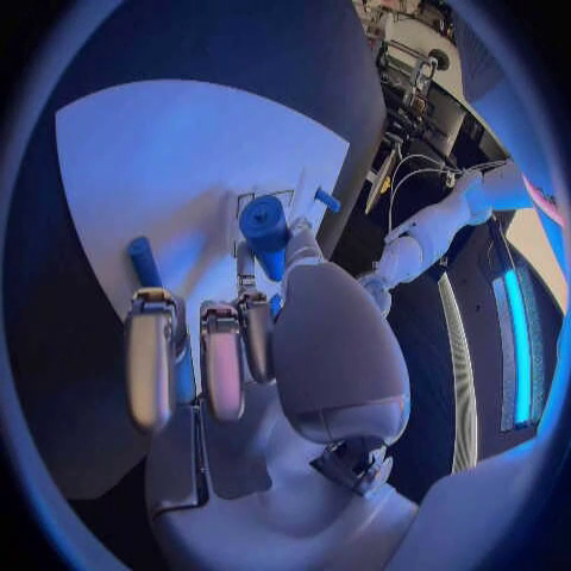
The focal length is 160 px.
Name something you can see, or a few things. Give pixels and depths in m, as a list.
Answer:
- blue peg (142,258): 0.075 m

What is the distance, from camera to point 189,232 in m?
0.115

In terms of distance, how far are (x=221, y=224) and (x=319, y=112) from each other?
163mm

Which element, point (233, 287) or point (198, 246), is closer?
point (198, 246)

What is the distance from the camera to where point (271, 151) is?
0.449 ft

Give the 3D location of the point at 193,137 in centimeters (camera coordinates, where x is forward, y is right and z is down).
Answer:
(7.8, -5.7, -7.6)

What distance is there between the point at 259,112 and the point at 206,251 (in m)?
0.110

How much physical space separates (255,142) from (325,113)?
12.3 centimetres

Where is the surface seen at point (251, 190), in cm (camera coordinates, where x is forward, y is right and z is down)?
(13.4, -2.7, -6.7)

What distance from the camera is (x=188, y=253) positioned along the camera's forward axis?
0.124m

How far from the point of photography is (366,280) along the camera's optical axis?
1.214 feet

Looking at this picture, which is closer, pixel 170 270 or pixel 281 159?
pixel 170 270

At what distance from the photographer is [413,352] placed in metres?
1.118

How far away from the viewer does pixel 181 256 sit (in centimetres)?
11.8

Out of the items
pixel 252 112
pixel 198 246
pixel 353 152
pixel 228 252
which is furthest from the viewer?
pixel 353 152

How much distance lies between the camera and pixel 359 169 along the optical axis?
16.57 inches

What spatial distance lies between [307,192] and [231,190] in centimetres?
14.4

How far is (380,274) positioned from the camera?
1.121 feet
